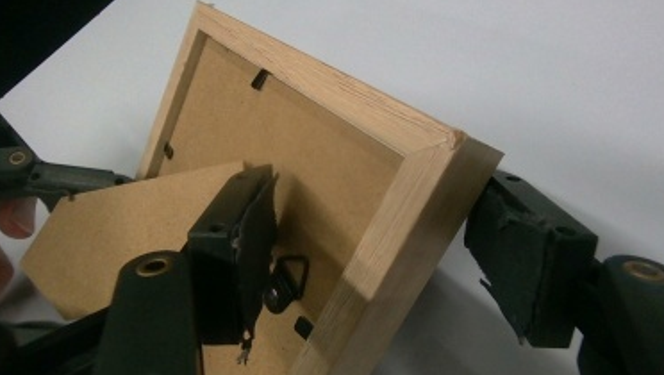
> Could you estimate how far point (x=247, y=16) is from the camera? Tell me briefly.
Roughly 27.9 cm.
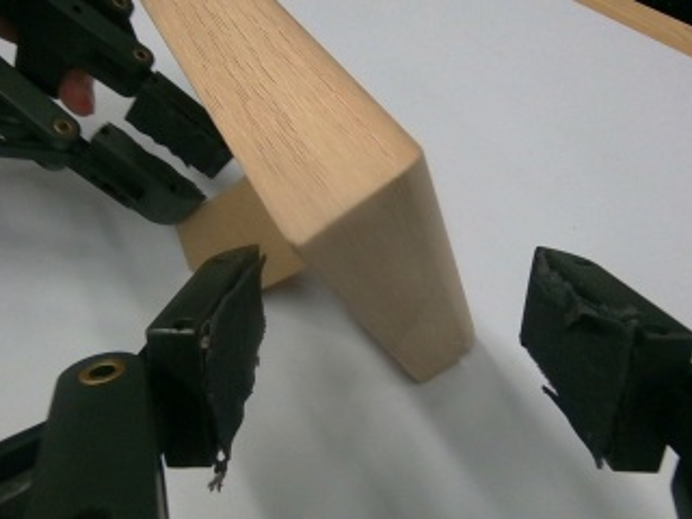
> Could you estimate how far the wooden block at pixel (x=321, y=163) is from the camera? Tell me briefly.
Roughly 8.6 cm.
